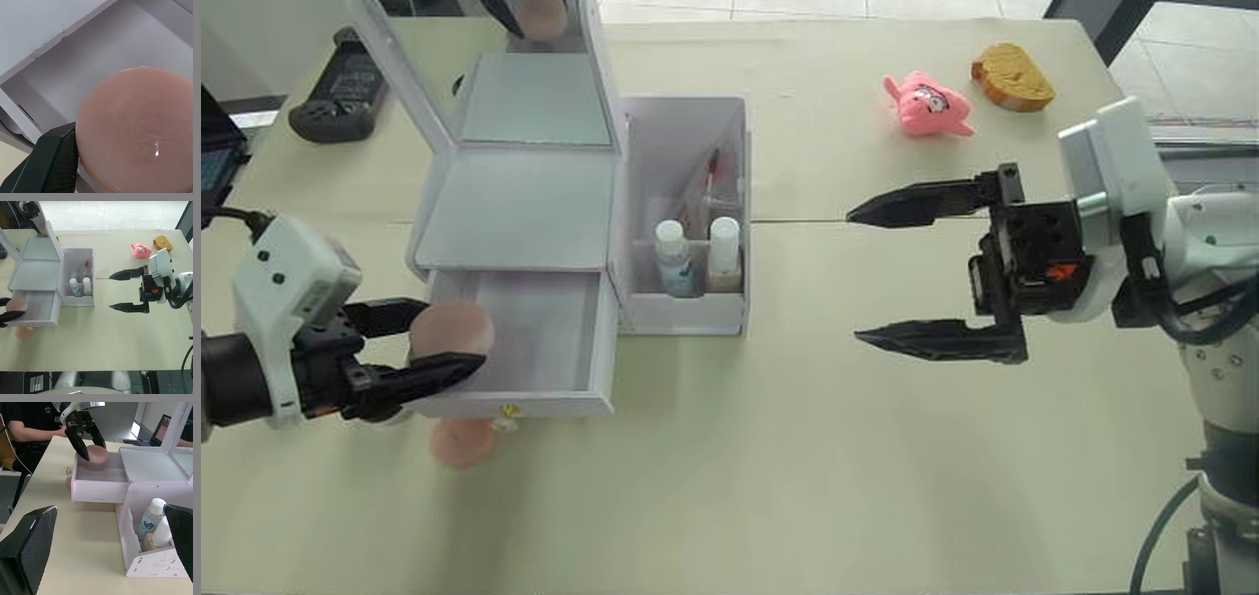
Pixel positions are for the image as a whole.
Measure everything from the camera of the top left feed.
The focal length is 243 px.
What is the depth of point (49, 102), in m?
0.141
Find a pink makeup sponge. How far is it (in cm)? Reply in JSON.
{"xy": [147, 132], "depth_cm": 8.6}
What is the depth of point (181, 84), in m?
0.095
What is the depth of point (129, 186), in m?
0.081
